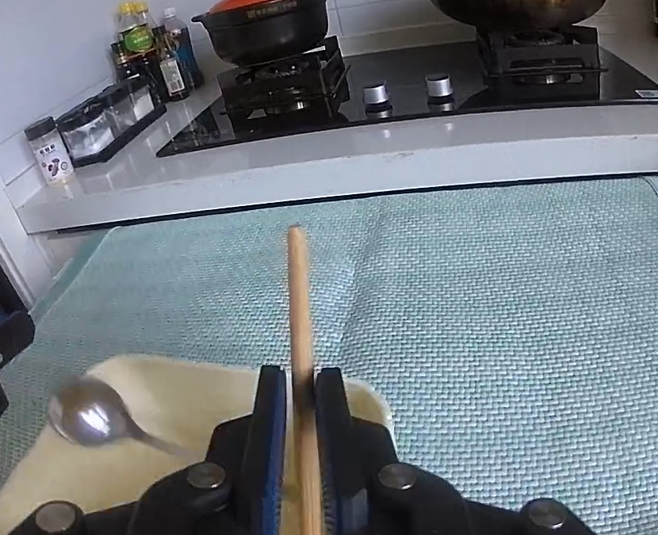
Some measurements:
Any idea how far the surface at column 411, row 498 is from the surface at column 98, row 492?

~19.9 centimeters

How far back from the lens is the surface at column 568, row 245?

Approximately 42.2 centimeters.

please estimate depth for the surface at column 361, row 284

Around 44.7 centimeters.

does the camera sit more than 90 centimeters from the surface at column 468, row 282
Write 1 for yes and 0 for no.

0

